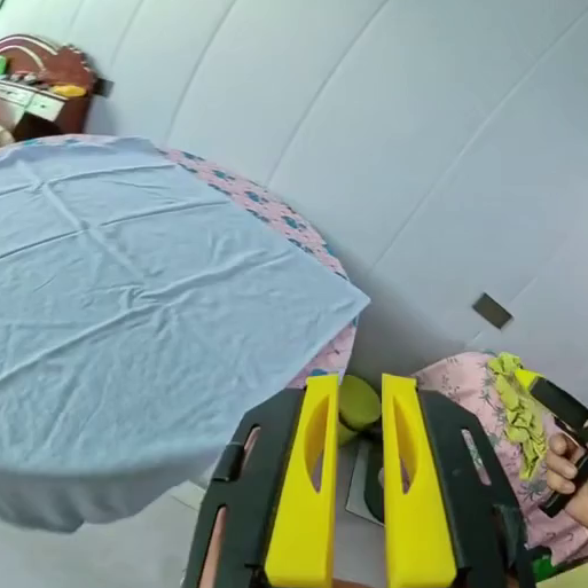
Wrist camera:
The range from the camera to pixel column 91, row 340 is 0.514 meters.
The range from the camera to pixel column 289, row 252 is 1.105 meters.
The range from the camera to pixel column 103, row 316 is 0.568 meters.
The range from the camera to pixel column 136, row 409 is 0.456 meters.
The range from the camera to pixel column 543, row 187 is 1.139 meters.
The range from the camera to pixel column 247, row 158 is 1.567 meters.
